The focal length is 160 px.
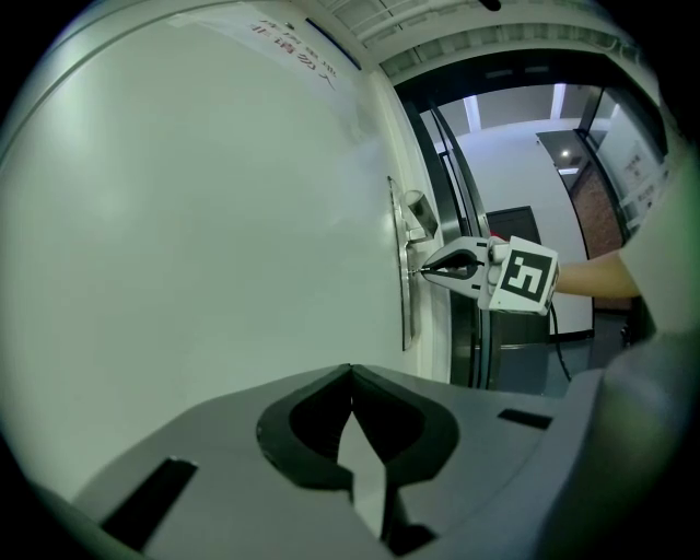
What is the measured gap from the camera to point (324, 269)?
0.469ft

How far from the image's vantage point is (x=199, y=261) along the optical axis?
0.07m

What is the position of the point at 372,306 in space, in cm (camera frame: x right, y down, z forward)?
(2.9, 3.2, 19.7)

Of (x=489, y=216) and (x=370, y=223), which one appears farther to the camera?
(x=489, y=216)

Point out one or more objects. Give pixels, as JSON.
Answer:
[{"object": "key", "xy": [416, 269]}]

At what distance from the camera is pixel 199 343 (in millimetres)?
66

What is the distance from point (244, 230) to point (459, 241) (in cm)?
28.7

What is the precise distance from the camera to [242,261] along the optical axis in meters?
0.09

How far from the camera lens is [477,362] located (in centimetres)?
49.6

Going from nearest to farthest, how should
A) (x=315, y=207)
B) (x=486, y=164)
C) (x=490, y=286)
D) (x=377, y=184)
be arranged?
(x=315, y=207)
(x=490, y=286)
(x=377, y=184)
(x=486, y=164)

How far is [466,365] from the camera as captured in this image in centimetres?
50.2

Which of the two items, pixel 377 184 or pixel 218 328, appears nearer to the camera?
pixel 218 328

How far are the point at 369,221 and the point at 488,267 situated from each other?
0.19 meters

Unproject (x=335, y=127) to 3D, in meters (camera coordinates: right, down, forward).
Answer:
(-0.019, -0.213, 0.180)

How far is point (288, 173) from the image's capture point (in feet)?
0.39

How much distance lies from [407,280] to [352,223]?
0.486 ft

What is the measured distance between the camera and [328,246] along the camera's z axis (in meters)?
0.15

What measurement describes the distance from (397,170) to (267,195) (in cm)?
38.1
